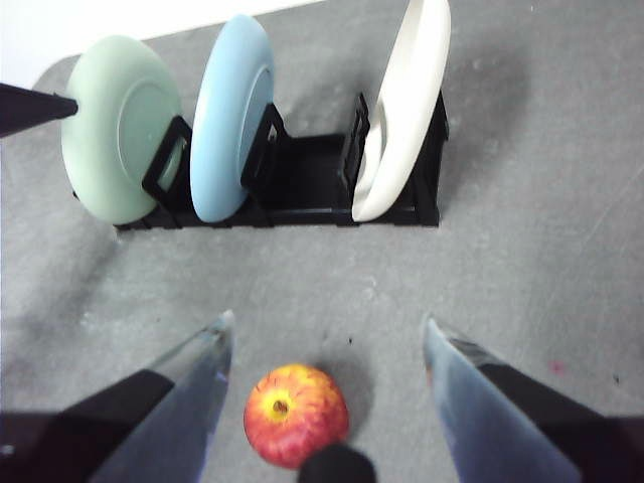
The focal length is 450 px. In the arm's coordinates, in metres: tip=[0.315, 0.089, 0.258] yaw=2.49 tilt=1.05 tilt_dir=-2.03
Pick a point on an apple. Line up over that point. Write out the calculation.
Apple: at (296, 413)
Where the gripper would land: (434, 477)
Error right in the image ≈ -0.080 m
Error up in the image ≈ 0.032 m
Image right, in the arm's axes = (cos(yaw), sin(yaw)) = (cos(2.49), sin(2.49)) = (-0.795, 0.606)
Image up, in the arm's axes = (-sin(yaw), cos(yaw)) = (-0.606, -0.795)
Move = error right * image right + error up * image up = -0.080 * (-0.795, 0.606) + 0.032 * (-0.606, -0.795) = (0.044, -0.074) m
Goal = tip + move = (0.315, 0.089) + (0.044, -0.074) = (0.359, 0.015) m
Distance to move = sqrt(0.044^2 + (-0.074)^2) = 0.086 m
Lined up to begin with (within 0.02 m)? 0.086 >= 0.02, so no
